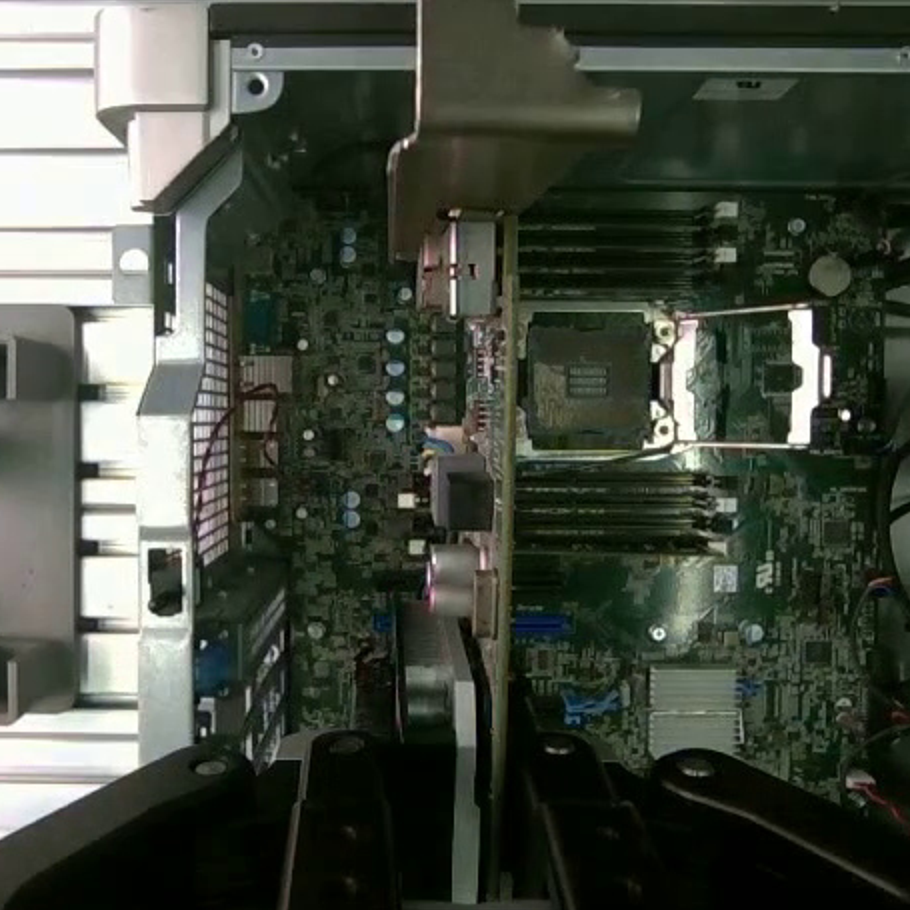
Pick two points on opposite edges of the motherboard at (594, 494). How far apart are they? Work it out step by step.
Physical size ≈ 29.6 cm
Opposite edges: (245, 494), (869, 494)
Size in pixels = 869 - 245 = 624 px
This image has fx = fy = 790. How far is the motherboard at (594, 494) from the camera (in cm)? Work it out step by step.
Depth = focal length * physical size / size in pixels = 790 * 29.6 / 624 = 37.5 cm
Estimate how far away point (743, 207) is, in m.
0.370
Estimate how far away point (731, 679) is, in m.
0.373
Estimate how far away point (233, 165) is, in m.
0.242
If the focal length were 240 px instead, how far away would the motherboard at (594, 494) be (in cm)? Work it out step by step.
Depth = focal length * physical size / size in pixels = 240 * 29.6 / 624 = 11.4 cm
